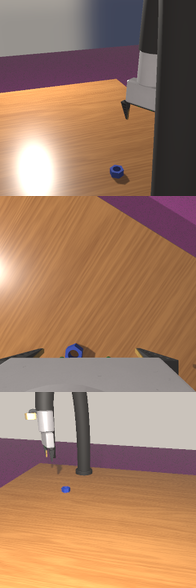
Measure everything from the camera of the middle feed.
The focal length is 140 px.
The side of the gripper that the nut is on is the left.
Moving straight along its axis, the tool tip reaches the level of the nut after 12 cm.
